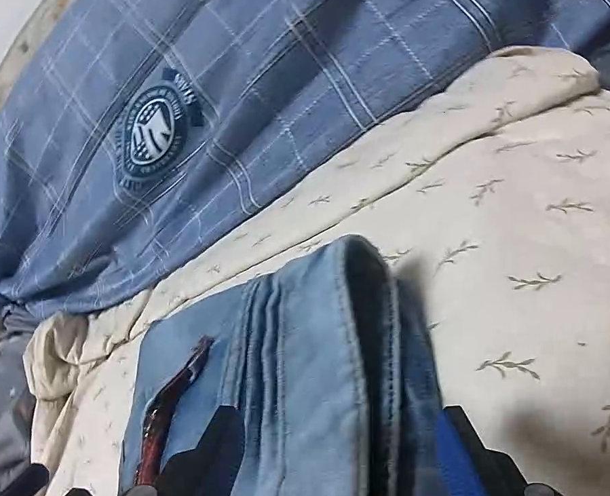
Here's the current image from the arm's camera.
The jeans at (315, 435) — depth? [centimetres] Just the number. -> 15.8
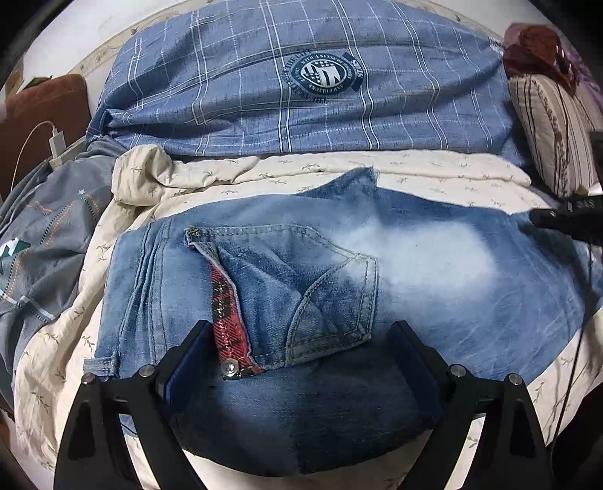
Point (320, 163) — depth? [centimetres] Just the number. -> 33.5
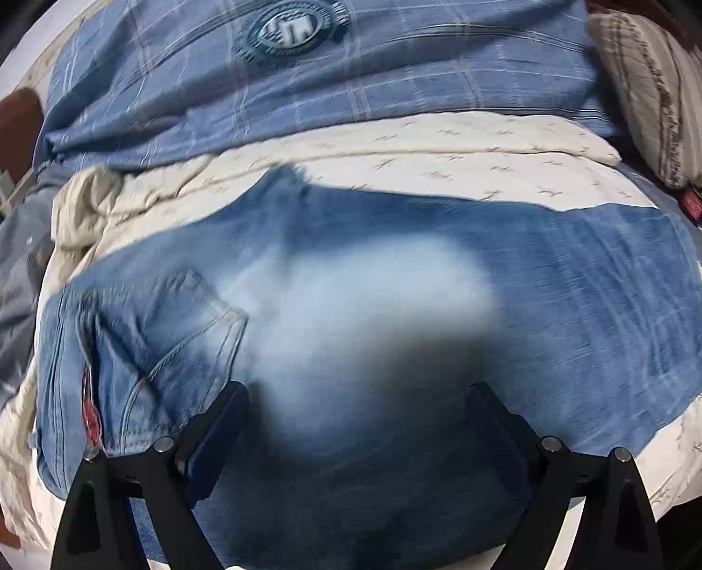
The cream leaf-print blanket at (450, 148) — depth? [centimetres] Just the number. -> 26.1
